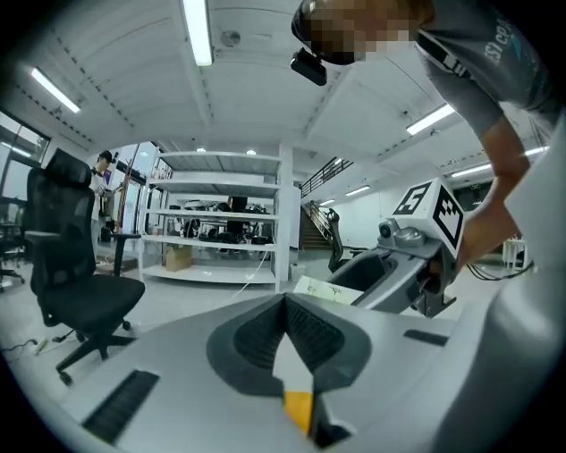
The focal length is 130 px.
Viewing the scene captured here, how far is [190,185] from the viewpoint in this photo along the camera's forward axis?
5.640 ft

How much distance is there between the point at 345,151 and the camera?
2860 mm

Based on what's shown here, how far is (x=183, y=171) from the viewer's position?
208.1 cm

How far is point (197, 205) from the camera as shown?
1.789 metres

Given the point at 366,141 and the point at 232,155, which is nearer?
the point at 232,155

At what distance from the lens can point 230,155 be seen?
1.787 meters

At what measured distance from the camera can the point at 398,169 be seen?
122.87 inches

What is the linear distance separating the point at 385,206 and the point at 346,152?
259.5cm

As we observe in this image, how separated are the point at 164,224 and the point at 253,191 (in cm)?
172.1

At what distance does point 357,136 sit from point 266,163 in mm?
2215

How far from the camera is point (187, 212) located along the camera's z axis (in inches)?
63.40

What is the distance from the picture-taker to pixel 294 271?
2.412 m

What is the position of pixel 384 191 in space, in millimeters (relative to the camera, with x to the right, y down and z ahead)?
(3584, -1248, 4049)

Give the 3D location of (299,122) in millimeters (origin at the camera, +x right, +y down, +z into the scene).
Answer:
(344, -2132, 2355)

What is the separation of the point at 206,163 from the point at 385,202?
5.292m

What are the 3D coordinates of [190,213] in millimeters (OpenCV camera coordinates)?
(-1246, -171, 1619)

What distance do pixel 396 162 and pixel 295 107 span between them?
3039mm

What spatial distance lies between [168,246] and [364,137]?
4261mm

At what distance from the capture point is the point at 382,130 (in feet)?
6.889
